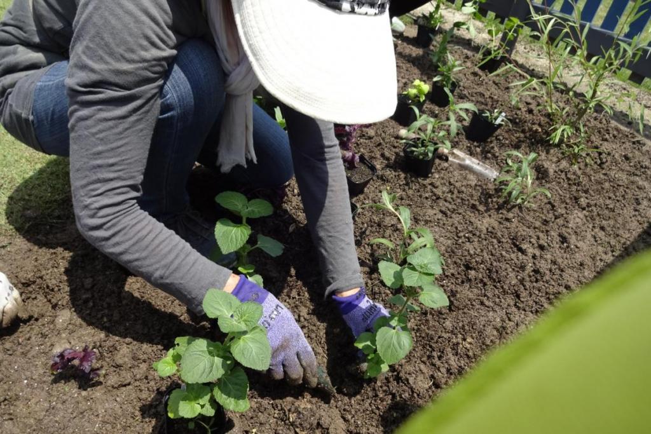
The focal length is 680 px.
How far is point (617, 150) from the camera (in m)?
1.68
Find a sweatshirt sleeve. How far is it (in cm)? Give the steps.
Pixel: (325, 199)
Endpoints: (305, 115), (346, 290)
Span in pixels = sqrt((346 - 305)^2 + (290 - 115)^2) = 180 px
Physical span: about 31.3 cm
Depth = focal length * physical span / span in pixels = 680 * 31.3 / 180 = 118.2 cm
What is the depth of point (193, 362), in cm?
90.7
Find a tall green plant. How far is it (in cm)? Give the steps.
Pixel: (217, 360)
Endpoints: (183, 417), (252, 302)
Span in pixels = sqrt((252 - 183)^2 + (417 - 302)^2) = 134 px
Physical span: about 18.5 cm
Depth = focal length * physical span / span in pixels = 680 * 18.5 / 134 = 93.9 cm
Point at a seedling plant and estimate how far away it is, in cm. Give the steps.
Pixel: (409, 283)
Endpoints: (386, 371), (408, 208)
Span in pixels = sqrt((408 - 386)^2 + (371 - 208)^2) = 164 px
Physical span: about 25.2 cm
Depth = focal length * physical span / span in pixels = 680 * 25.2 / 164 = 104.5 cm
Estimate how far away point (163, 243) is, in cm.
101.2
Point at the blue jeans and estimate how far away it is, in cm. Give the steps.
Pixel: (174, 131)
Endpoints: (34, 106), (290, 151)
Span in pixels = sqrt((290 - 34)^2 + (151 - 106)^2) = 260 px
Physical span: about 42.8 cm
Depth = focal length * physical span / span in pixels = 680 * 42.8 / 260 = 111.9 cm
